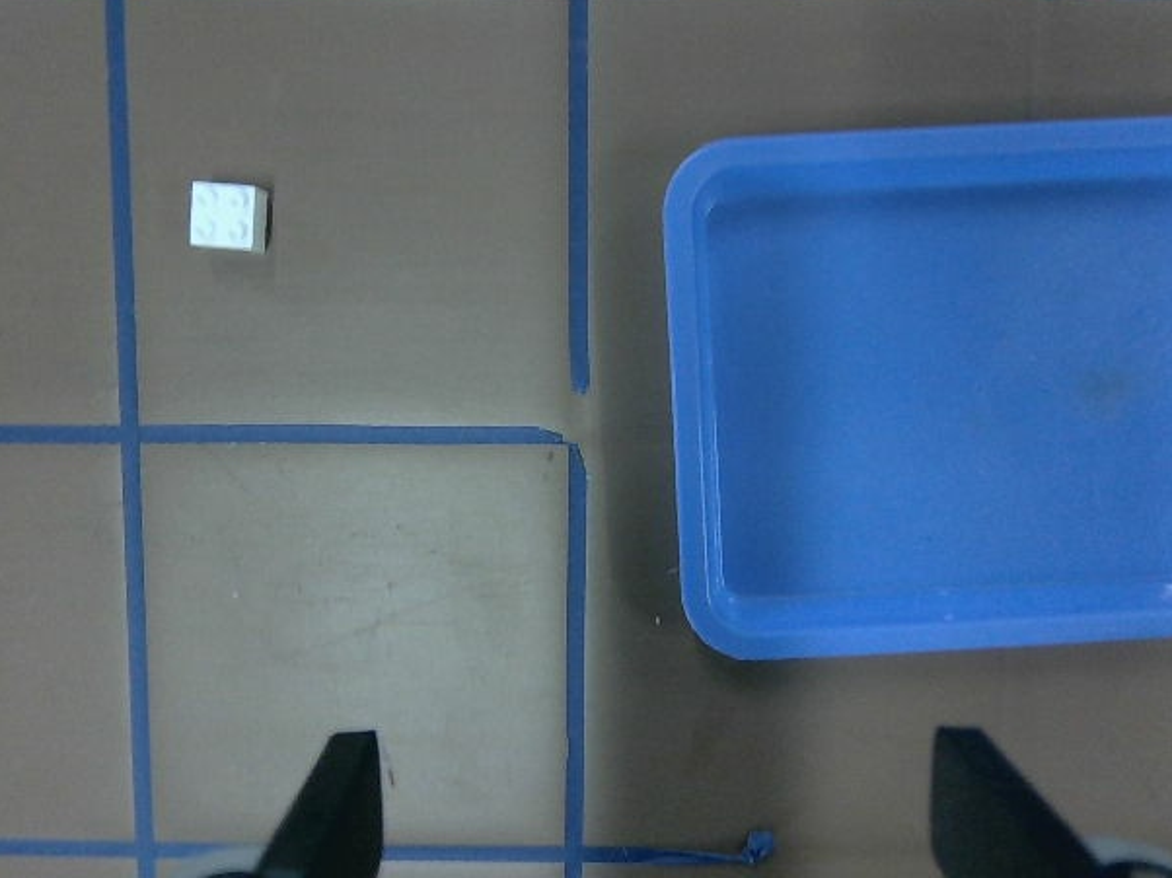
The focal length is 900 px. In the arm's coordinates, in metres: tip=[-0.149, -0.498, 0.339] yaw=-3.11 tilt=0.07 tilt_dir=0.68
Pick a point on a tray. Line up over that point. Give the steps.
Tray: pixel (688, 431)
Going straight down, the gripper lands at: (646, 426)
Offset right in the picture ~ 0.021 m
Offset up in the picture ~ 0.005 m
Picture right, in the arm's axes = (cos(yaw), sin(yaw)) = (cos(-3.11), sin(-3.11)) = (-1.000, -0.032)
Picture up, in the arm's axes = (-sin(yaw), cos(yaw)) = (0.032, -1.000)
Move = offset right * picture right + offset up * picture up = 0.021 * (-1.000, -0.032) + 0.005 * (0.032, -1.000) = (-0.021, -0.006) m
New position = tip + move = (-0.149, -0.498) + (-0.021, -0.006) = (-0.170, -0.504) m
Distance to move = sqrt((-0.021)**2 + (-0.006)**2) = 0.022 m
Already lined up (within 0.02 m)? 0.022 >= 0.02, so no
